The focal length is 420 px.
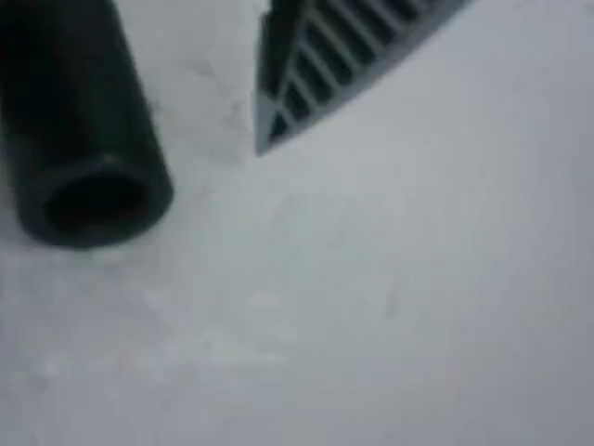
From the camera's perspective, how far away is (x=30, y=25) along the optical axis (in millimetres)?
97

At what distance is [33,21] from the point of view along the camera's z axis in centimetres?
9.7

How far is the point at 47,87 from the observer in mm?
96

